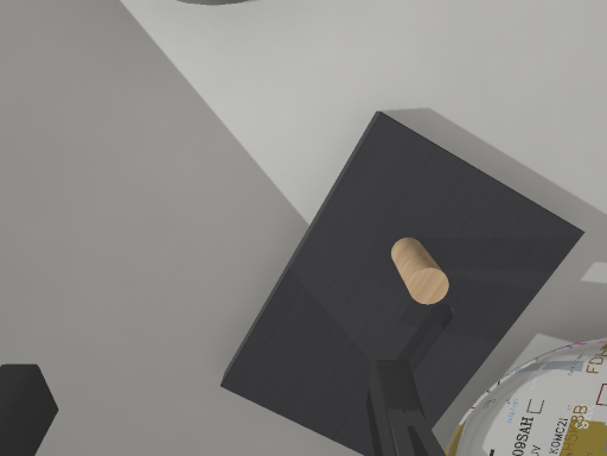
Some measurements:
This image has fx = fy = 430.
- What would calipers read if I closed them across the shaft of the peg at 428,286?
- 1.2 centimetres
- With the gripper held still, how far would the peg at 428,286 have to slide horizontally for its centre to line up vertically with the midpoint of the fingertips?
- 6.5 centimetres
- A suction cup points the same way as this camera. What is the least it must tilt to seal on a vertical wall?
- 74 degrees
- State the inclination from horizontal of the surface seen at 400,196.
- 0 degrees
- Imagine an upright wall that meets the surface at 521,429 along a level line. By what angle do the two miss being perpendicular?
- 0 degrees
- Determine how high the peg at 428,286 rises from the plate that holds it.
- 3.2 centimetres
